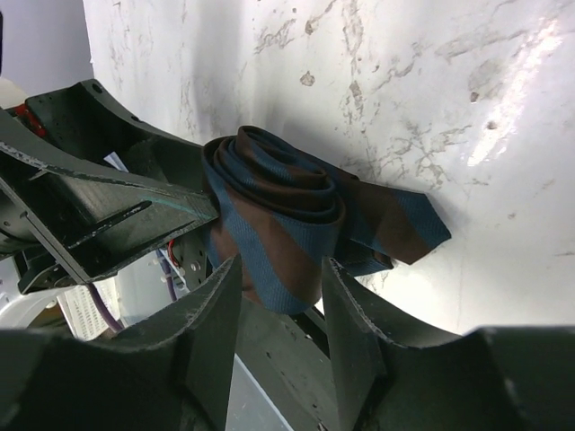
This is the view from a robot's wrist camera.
does the roll at pixel (278, 229) fall within 0.3 inches of gripper tips
Yes or no?
Answer: no
